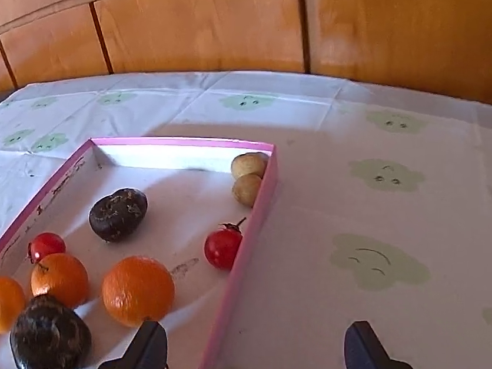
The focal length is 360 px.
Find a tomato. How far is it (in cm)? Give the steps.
Location: (221, 248)
Edges: (214, 266), (229, 223)
Apparent size = sqrt((229 - 214)**2 + (266 - 223)**2) = 46 px
True size ~ 2.8 cm
Distance = focal length * true size / apparent size = 360 * 2.8 / 46 = 21.9 cm
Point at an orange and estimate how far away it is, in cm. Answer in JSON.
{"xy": [139, 285], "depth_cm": 18.2}
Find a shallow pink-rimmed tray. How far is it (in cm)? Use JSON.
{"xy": [185, 179], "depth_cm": 30.2}
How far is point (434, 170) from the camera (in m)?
0.287
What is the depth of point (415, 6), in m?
0.341
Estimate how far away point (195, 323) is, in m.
0.203
